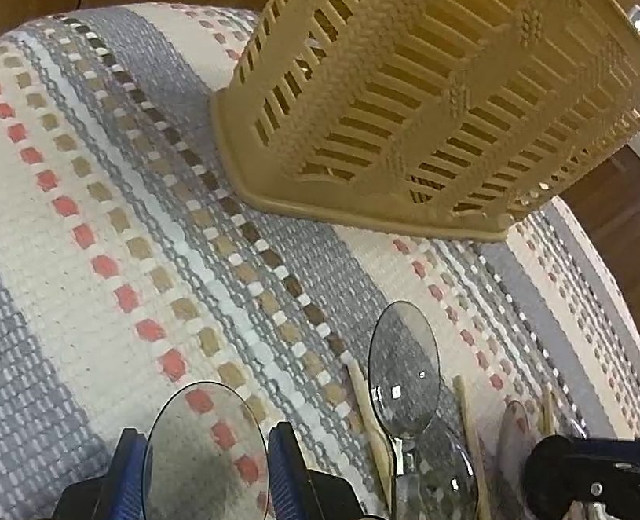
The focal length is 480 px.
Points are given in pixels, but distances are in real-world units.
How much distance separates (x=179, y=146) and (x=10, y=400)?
0.117 metres

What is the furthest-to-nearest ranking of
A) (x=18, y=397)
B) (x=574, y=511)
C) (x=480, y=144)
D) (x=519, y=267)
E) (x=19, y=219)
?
(x=519, y=267) > (x=574, y=511) > (x=480, y=144) > (x=19, y=219) > (x=18, y=397)

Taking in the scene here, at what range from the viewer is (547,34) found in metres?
0.132

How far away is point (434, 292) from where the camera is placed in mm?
220

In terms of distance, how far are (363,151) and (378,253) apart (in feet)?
0.172

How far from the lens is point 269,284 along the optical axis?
0.171 metres

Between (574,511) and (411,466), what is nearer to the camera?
(411,466)

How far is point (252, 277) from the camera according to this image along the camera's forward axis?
0.549ft

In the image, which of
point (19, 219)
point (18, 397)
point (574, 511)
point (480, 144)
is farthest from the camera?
point (574, 511)

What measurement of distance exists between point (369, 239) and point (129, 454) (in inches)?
5.63

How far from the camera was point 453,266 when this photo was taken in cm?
24.0

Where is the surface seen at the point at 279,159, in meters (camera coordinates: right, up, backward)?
(-0.014, 0.036, -0.171)

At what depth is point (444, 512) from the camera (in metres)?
0.163

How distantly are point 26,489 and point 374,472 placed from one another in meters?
0.112

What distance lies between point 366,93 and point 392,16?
0.030m

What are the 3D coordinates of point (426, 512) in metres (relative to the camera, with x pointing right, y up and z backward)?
(0.043, -0.090, -0.158)

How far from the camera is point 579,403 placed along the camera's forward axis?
0.256 m

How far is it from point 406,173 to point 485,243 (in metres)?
0.104

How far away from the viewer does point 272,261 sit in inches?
6.96

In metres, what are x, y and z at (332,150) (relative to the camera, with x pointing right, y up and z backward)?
(0.005, 0.039, -0.171)

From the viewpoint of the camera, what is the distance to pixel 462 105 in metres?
0.159

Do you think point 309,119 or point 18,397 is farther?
point 309,119

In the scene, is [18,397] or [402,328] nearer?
[18,397]
